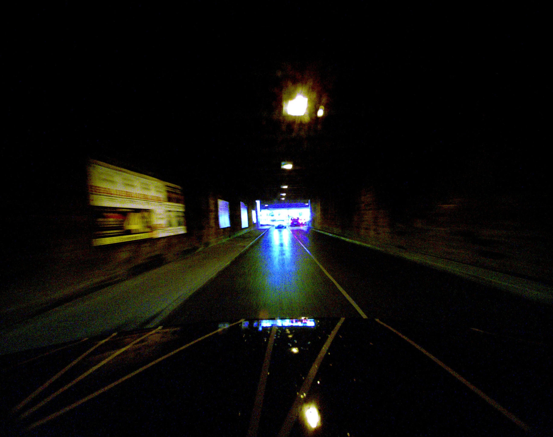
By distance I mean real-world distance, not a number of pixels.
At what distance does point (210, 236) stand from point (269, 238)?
6.67m

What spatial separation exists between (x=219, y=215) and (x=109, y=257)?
302 inches

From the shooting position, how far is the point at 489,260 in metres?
4.53

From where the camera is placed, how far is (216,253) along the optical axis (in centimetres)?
890

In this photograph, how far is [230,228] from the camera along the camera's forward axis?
14.4 meters

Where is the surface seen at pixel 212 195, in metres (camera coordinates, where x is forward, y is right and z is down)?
(10.99, -3.70, -1.41)

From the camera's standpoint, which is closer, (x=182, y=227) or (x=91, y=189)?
(x=91, y=189)

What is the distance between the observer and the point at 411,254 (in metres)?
7.29

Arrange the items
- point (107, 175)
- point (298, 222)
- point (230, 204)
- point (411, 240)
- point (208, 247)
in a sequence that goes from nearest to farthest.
point (107, 175) → point (411, 240) → point (208, 247) → point (230, 204) → point (298, 222)

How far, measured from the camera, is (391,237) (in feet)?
28.2

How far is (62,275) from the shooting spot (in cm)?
331

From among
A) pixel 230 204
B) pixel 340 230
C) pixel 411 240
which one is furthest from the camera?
pixel 340 230

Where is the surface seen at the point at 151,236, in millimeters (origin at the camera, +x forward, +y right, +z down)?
(5564, -3605, 441)

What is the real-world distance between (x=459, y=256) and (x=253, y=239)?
11.6m

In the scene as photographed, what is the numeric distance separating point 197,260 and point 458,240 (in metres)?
8.42

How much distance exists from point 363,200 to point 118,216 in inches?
440

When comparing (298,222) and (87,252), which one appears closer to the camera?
(87,252)

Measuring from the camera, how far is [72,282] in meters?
3.46

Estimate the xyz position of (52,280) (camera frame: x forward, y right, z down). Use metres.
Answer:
(3.17, -3.67, 0.97)

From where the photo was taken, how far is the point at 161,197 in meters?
6.20

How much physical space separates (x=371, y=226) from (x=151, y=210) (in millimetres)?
9987

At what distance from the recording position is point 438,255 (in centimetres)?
599
